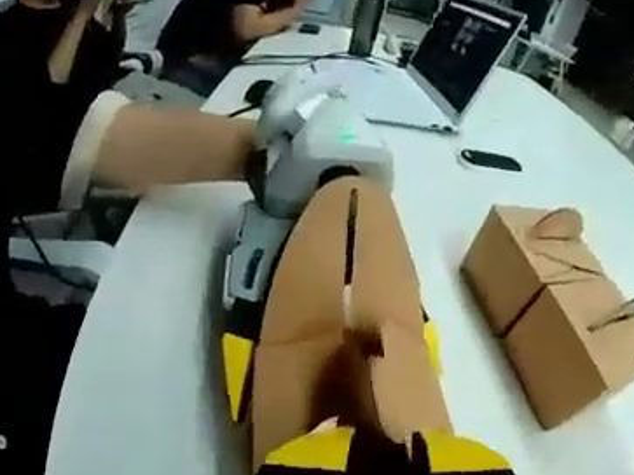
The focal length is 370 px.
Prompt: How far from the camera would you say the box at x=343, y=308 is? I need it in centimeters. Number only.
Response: 17.5

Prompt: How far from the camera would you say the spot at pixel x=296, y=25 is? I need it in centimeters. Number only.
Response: 127.8

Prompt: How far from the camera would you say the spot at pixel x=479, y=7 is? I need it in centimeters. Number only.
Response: 59.5

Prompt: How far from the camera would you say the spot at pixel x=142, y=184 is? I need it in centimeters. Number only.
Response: 34.1

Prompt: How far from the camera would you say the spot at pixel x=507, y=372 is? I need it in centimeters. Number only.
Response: 27.1

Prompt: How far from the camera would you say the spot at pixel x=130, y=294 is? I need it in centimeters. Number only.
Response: 29.5

